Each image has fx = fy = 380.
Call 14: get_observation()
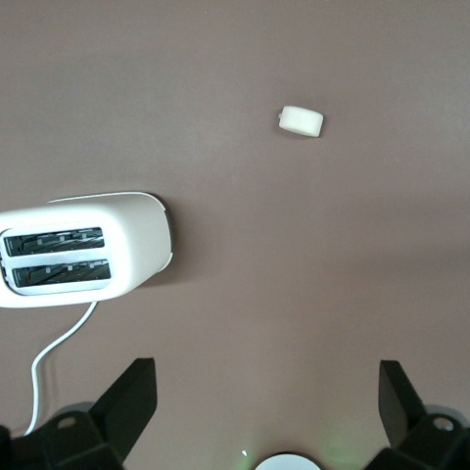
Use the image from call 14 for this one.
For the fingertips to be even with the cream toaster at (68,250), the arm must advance thirty-four centimetres.
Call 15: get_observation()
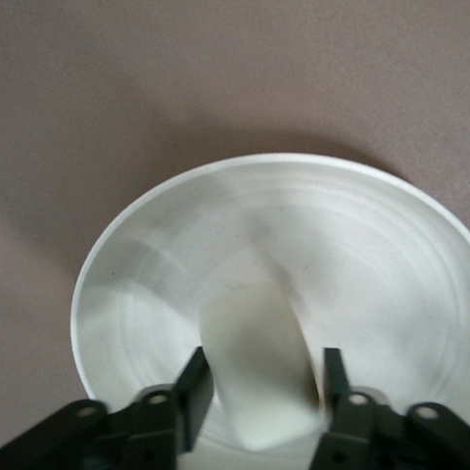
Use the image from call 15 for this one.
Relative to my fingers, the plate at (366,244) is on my right.
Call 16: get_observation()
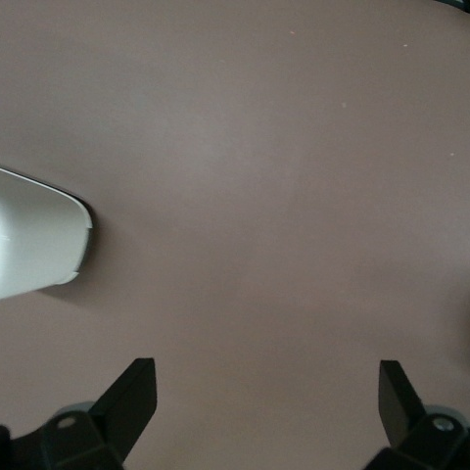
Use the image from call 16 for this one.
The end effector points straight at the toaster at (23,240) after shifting thirty centimetres left and four centimetres up.
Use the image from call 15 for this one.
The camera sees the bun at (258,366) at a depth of fourteen centimetres.
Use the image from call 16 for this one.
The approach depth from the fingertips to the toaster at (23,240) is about twenty-seven centimetres.
